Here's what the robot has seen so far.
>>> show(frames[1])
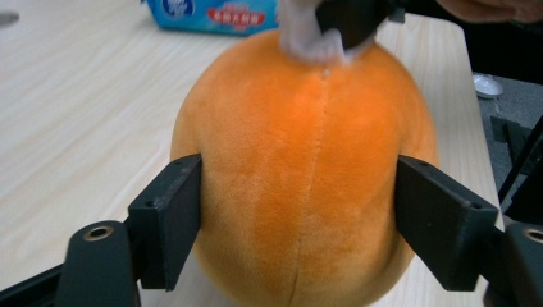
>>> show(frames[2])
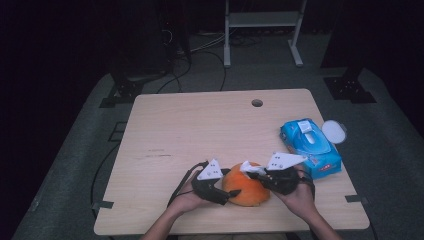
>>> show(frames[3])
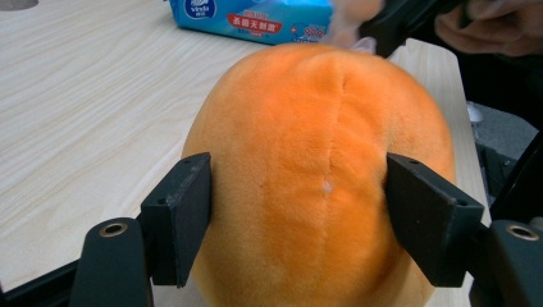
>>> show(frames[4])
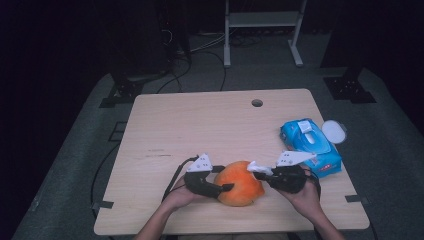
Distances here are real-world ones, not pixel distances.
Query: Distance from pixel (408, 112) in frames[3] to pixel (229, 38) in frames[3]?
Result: 27.9cm.
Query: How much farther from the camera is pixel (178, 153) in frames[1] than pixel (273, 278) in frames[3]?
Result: 2.1cm.
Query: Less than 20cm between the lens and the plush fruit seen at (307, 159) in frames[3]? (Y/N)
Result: Y.
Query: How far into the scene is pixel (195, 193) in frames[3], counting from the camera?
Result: 7.6cm.
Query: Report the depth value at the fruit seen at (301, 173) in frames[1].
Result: 8.1cm.
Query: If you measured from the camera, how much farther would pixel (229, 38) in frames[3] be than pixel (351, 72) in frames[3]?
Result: 23.6cm.
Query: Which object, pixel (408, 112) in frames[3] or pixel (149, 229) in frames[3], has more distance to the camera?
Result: Pixel (408, 112) in frames[3].
